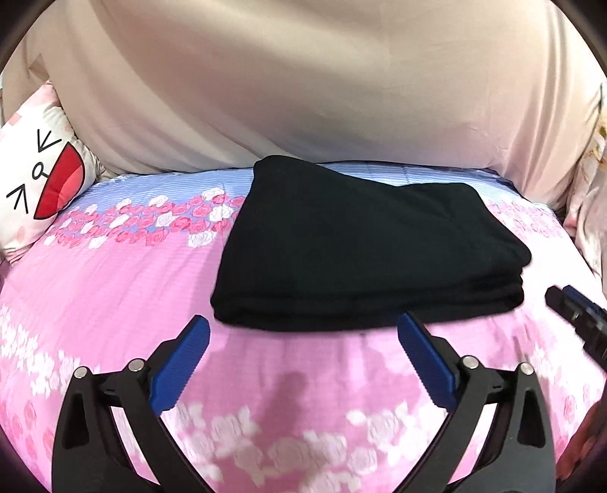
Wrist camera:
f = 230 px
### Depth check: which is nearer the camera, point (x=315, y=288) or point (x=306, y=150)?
Point (x=315, y=288) is closer.

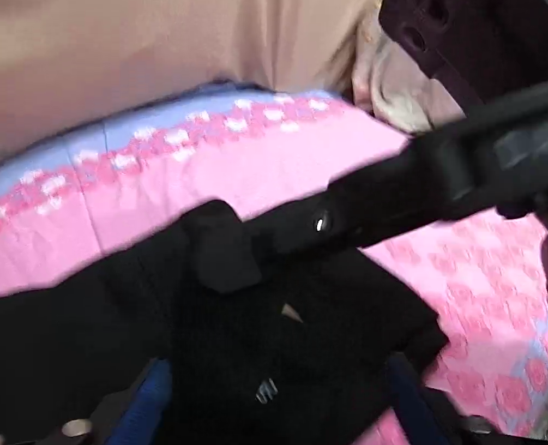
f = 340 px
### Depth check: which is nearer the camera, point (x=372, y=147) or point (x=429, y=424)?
Point (x=429, y=424) is closer.

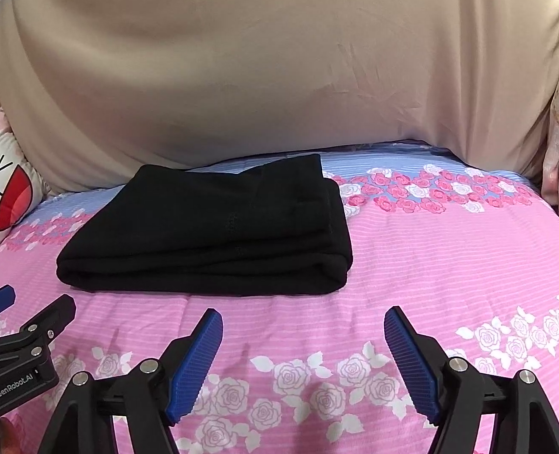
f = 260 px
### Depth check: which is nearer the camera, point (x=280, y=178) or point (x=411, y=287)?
Point (x=411, y=287) is closer.

